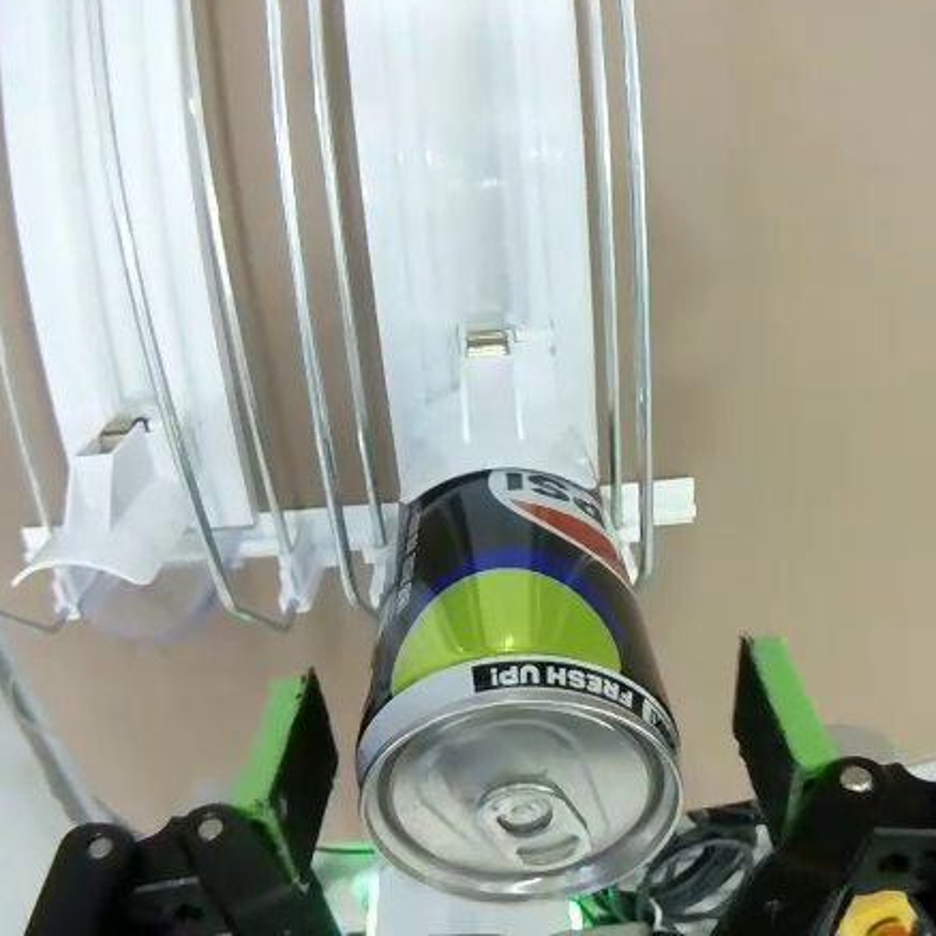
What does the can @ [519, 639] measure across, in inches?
2.0 in
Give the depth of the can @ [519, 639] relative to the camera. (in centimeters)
12.4 cm
